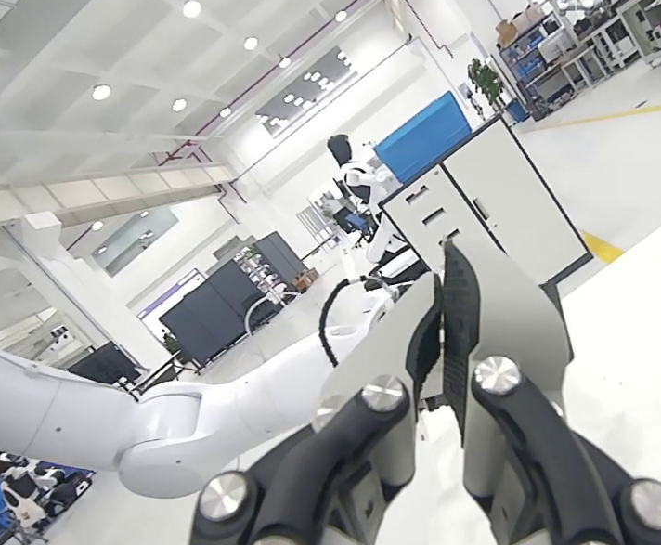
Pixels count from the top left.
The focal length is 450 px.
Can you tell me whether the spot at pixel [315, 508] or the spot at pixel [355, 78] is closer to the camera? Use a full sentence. Of the spot at pixel [315, 508] and the spot at pixel [355, 78], nearest the camera position is the spot at pixel [315, 508].
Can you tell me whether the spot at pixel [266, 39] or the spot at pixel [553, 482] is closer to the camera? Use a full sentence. Of the spot at pixel [266, 39] and the spot at pixel [553, 482], nearest the camera position is the spot at pixel [553, 482].
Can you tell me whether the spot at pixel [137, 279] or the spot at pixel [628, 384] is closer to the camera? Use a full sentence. Of the spot at pixel [137, 279] and the spot at pixel [628, 384], nearest the camera position is the spot at pixel [628, 384].
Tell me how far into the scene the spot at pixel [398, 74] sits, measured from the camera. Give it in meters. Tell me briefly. The spot at pixel [398, 74] sits 5.88 m from the camera.
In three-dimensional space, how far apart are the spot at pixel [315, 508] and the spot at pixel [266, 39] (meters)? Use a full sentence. The spot at pixel [315, 508] and the spot at pixel [266, 39] sit about 6.62 m from each other.
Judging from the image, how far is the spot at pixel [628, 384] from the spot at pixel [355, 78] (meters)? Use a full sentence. From the spot at pixel [628, 384] to the spot at pixel [355, 78] it is 6.21 m.
